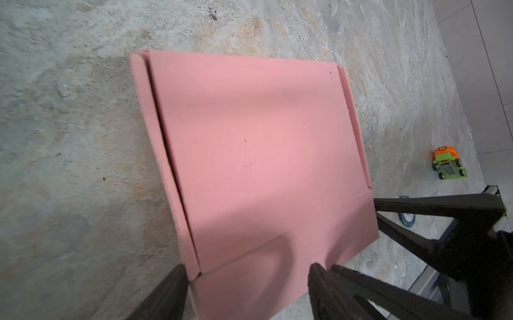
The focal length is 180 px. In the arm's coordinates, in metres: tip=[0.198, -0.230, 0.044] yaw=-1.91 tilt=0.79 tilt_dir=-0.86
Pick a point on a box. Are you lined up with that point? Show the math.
Box: pixel (252, 123)
Where the gripper would land if lowered straight down: (245, 273)
Offset right in the picture ≈ 0.002 m
Offset up in the picture ≈ 0.077 m
Picture right, in the arm's axes = (cos(yaw), sin(yaw)) = (cos(-1.91), sin(-1.91)) = (-0.333, -0.943)
Picture up, in the arm's axes = (-sin(yaw), cos(yaw)) = (0.943, -0.333)
Move = offset right × picture right + offset up × picture up = 0.002 × (-0.333, -0.943) + 0.077 × (0.943, -0.333) = (0.072, -0.028) m
Goal = tip + move = (0.198, -0.230) + (0.072, -0.028) = (0.270, -0.258) m
Length of the move = √(0.072² + (-0.028)²) = 0.077 m
Lined up (within 0.02 m)? 0.077 ≥ 0.02, so no
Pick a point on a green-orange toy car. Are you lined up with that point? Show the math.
Green-orange toy car: pixel (449, 168)
Where the gripper would land if lowered straight down: (245, 273)
Offset right in the picture ≈ 0.392 m
Offset up in the picture ≈ 0.091 m
Picture right, in the arm's axes = (cos(yaw), sin(yaw)) = (cos(-1.91), sin(-1.91)) = (-0.333, -0.943)
Picture up, in the arm's axes = (-sin(yaw), cos(yaw)) = (0.943, -0.333)
Move = offset right × picture right + offset up × picture up = 0.392 × (-0.333, -0.943) + 0.091 × (0.943, -0.333) = (-0.045, -0.400) m
Goal = tip + move = (0.198, -0.230) + (-0.045, -0.400) = (0.153, -0.630) m
Length of the move = √((-0.045)² + (-0.400)²) = 0.403 m
Lined up (within 0.02 m)? 0.403 ≥ 0.02, so no
